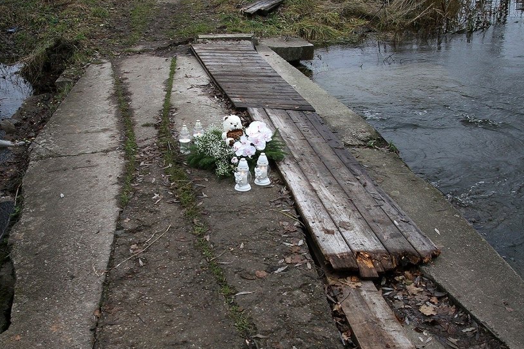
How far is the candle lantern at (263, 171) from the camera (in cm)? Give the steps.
Endpoints: (262, 152), (262, 186)
True span ≈ 25.4 cm
Span in pixels = 186 - 152 = 34 px
Focal length ≈ 550 px
Distance from the camera = focal length × true span / span in pixels = 550 × 25.4 / 34 = 410.9 cm
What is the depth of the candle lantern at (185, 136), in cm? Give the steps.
Endpoints: (184, 123), (184, 154)
True span ≈ 25.3 cm
Span in pixels = 154 - 123 = 31 px
Distance from the camera = focal length × true span / span in pixels = 550 × 25.3 / 31 = 448.9 cm
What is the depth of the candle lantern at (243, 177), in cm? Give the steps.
Endpoints: (243, 157), (243, 192)
True span ≈ 25.1 cm
Span in pixels = 192 - 157 = 35 px
Distance from the camera = focal length × true span / span in pixels = 550 × 25.1 / 35 = 394.4 cm
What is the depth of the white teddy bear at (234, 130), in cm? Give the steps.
Endpoints: (231, 114), (231, 146)
True span ≈ 25.5 cm
Span in pixels = 146 - 114 = 32 px
Distance from the camera = focal length × true span / span in pixels = 550 × 25.5 / 32 = 438.3 cm
